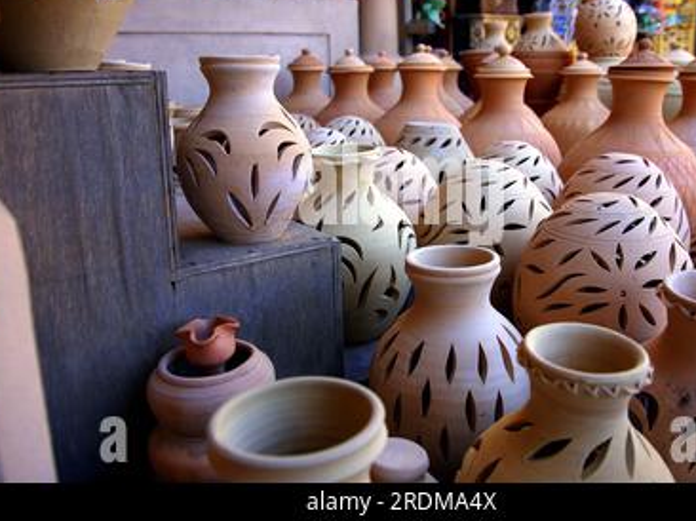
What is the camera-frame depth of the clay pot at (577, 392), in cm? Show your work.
Edges: (454, 479), (674, 479)
Actual size across the line of sight ~ 32.0 cm
Size in the image = 674 - 454 = 220 px
Focal length ~ 660 px
Distance from the camera = focal length * actual size / size in the image = 660 * 32.0 / 220 = 96.0 cm
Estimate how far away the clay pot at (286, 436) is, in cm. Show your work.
Edges: (207, 429), (387, 429)
Actual size across the line of sight ~ 24.3 cm
Size in the image = 387 - 207 = 180 px
Distance from the camera = focal length * actual size / size in the image = 660 * 24.3 / 180 = 89.1 cm
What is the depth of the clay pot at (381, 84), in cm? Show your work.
Edges: (382, 52), (386, 110)
Actual size across the line of sight ~ 33.6 cm
Size in the image = sqrt((386 - 382)**2 + (110 - 52)**2) = 58 px
Distance from the camera = focal length * actual size / size in the image = 660 * 33.6 / 58 = 382.3 cm
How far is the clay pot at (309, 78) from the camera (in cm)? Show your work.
Edges: (307, 48), (307, 116)
Actual size across the line of sight ~ 37.8 cm
Size in the image = 116 - 48 = 68 px
Distance from the camera = focal length * actual size / size in the image = 660 * 37.8 / 68 = 366.9 cm
